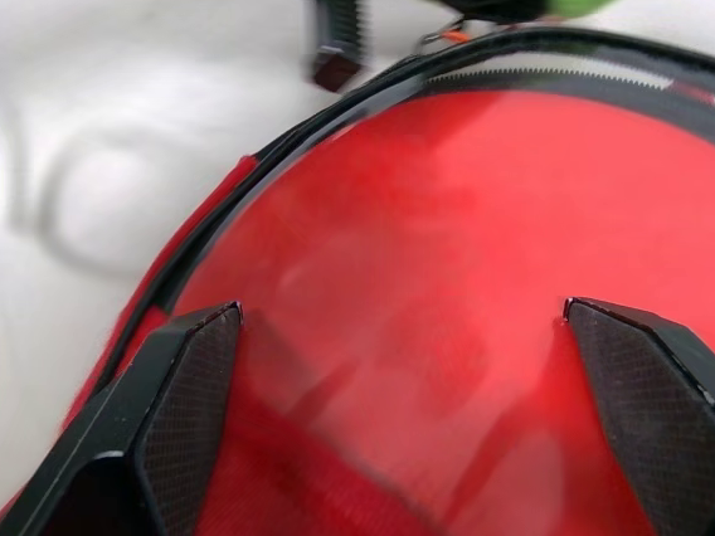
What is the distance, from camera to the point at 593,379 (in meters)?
0.09

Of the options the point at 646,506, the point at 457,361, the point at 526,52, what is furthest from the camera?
the point at 526,52

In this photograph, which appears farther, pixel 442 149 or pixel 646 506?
pixel 442 149

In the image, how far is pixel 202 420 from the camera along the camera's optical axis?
7.8 centimetres

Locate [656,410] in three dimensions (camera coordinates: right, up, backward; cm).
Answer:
(4.4, -2.1, -7.3)

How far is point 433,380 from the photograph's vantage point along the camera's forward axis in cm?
9.9

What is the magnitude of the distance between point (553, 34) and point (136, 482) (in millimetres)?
160

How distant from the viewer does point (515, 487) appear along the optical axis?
0.296 ft

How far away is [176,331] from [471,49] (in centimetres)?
12.3

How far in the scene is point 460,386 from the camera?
0.10 meters

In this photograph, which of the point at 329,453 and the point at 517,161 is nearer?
the point at 329,453

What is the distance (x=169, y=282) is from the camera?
0.12 m

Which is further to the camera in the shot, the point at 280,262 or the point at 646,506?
the point at 280,262

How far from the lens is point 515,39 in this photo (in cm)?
15.2

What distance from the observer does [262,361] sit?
102mm

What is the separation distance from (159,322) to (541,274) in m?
0.09

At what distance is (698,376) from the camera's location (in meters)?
0.07

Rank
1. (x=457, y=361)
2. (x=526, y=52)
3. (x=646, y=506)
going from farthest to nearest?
(x=526, y=52)
(x=457, y=361)
(x=646, y=506)

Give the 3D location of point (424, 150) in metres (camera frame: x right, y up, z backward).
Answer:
(0.018, 0.031, -0.130)

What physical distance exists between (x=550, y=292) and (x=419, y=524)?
0.183 ft

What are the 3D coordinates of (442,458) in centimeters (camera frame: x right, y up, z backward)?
(1.6, -3.5, -9.2)

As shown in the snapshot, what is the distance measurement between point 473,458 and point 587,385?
0.03m

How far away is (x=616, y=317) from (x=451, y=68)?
9.4 cm
